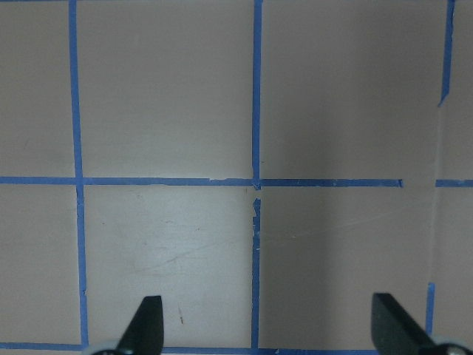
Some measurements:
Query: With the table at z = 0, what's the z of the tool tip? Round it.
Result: 30 cm
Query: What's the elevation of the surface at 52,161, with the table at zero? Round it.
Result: 0 cm
